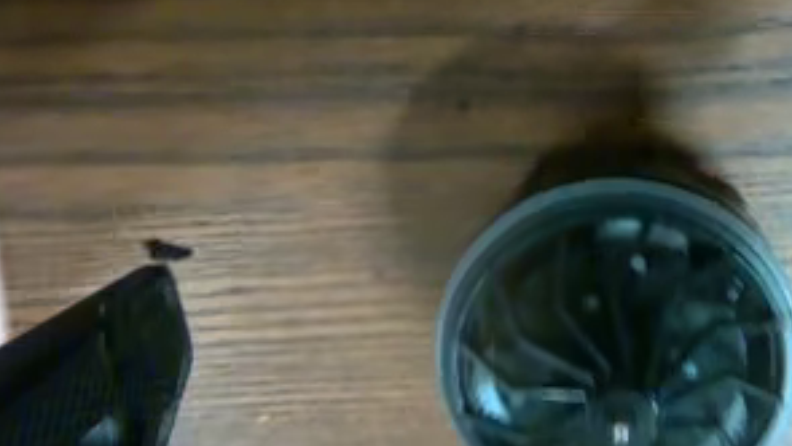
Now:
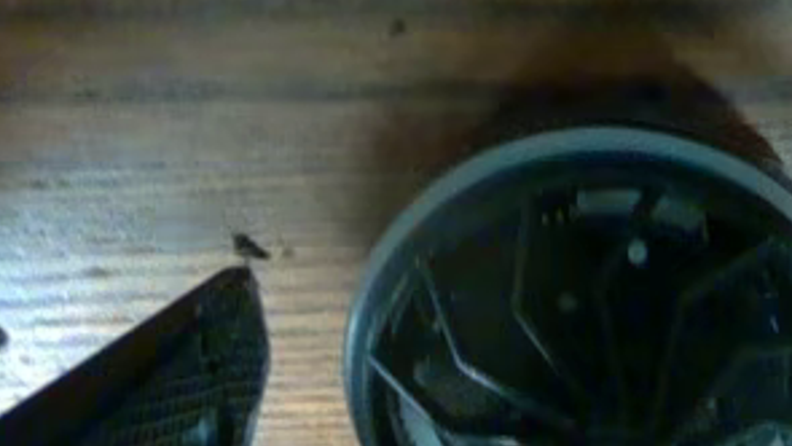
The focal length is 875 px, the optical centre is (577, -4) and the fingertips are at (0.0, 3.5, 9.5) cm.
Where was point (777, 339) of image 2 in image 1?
[735, 324]
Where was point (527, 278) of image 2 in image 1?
[564, 284]
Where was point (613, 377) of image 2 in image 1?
[622, 351]
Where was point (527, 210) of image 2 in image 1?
[563, 237]
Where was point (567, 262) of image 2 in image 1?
[591, 274]
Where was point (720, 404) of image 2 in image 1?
[697, 369]
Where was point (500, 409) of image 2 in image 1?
[547, 374]
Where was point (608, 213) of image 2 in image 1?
[619, 239]
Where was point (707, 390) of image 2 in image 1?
[686, 360]
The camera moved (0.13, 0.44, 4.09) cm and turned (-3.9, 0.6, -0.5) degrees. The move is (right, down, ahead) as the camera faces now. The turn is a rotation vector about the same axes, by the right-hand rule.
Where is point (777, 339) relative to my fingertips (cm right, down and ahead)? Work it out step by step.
Same point in image 1: (735, 324)
Lens distortion: small
Corrected for the turn = (735, 324) rotated by (3.9, -0.6, 0.5) degrees = (720, 258)
Parallax in y = 258 − 339 = -81 px
Pixels from centre = 258 − (-4) = 262 px
Depth = (focal length × move down − pixels from centre × move ahead) / parallax = (875 × 0.44 − 262 × 4.09) / (-81) = (385 − 1071.58) / (-81) = -686.58 / (-81) = 8.5 cm
Right of the camera = (x − centre x) × depth / focal length = (777 − 577) × 8.5 / 875 = 1.9 cm
Down from the camera = (y − centre y) × depth / focal length = (339 − (-4)) × 8.5 / 875 = 3.3 cm
Offset = (right, down, depth) − fingertips = (1.9, 3.3, 8.5) − (0.0, 3.5, 9.5) = (1.9, -0.2, -1.0) cm
Would closing now pinch that exact spot? yes
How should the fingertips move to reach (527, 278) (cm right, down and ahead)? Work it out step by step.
Same point in image 1: (564, 284)
Lens distortion: small
Corrected for the turn = (564, 284) rotated by (3.9, -0.6, 0.5) degrees = (553, 219)
Parallax in y = 219 − 278 = -59 px
Pixels from centre = 219 − (-4) = 223 px
Depth = (focal length × move down − pixels from centre × move ahead) / parallax = (875 × 0.44 − 223 × 4.09) / (-59) = (385 − 912.07) / (-59) = -527.07 / (-59) = 8.9 cm
Right of the camera = (x − centre x) × depth / focal length = (527 − 577) × 8.9 / 875 = -0.5 cm
Down from the camera = (y − centre y) × depth / focal length = (278 − (-4)) × 8.9 / 875 = 2.9 cm
Offset = (right, down, depth) − fingertips = (-0.5, 2.9, 8.9) − (0.0, 3.5, 9.5) = (-0.5, -0.6, -0.6) cm
Would closing now pinch that exact spot? yes
